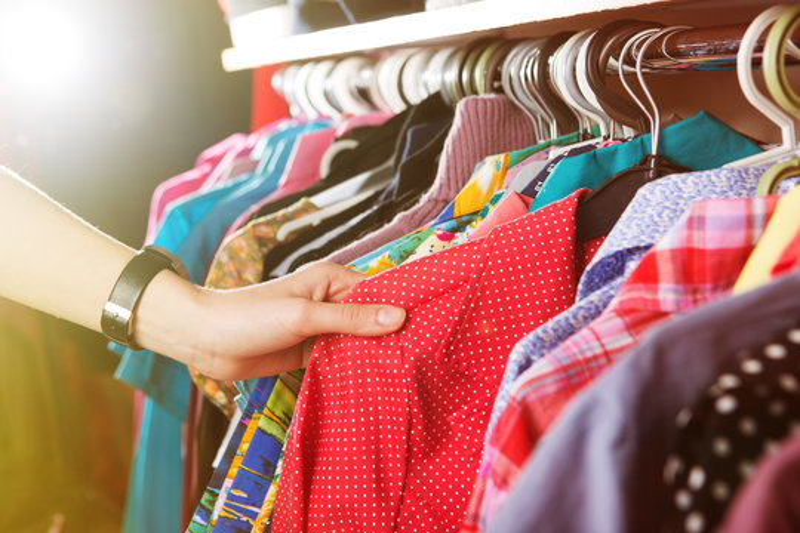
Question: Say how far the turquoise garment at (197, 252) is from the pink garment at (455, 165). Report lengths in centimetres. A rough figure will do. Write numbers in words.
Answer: forty-one centimetres

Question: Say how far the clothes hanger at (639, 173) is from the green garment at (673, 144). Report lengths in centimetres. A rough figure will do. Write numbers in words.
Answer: eight centimetres

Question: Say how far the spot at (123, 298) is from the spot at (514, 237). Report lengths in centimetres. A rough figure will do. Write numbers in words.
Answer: forty centimetres

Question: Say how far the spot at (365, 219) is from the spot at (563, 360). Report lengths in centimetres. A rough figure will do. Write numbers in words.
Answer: fifty-seven centimetres

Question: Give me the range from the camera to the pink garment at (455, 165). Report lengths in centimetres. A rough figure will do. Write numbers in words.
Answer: one hundred thirty-two centimetres

